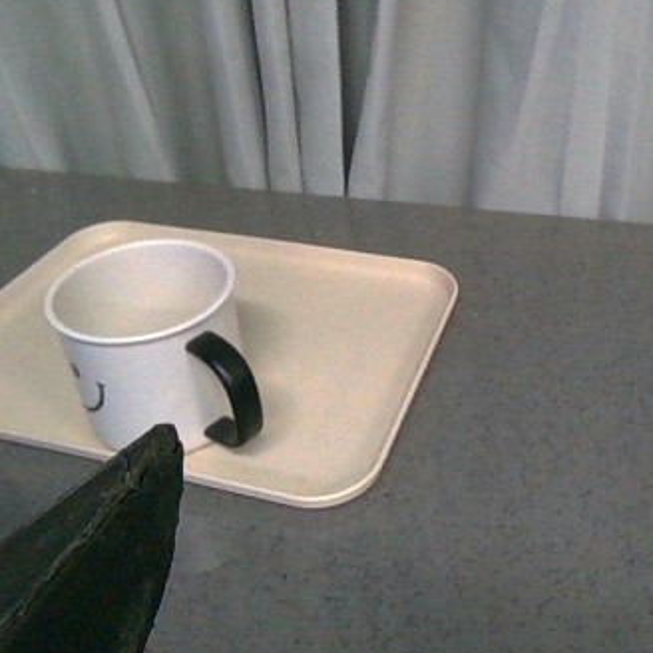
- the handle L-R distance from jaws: 12.3 centimetres to the left
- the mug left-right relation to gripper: Left
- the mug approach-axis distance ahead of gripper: 31.1 centimetres
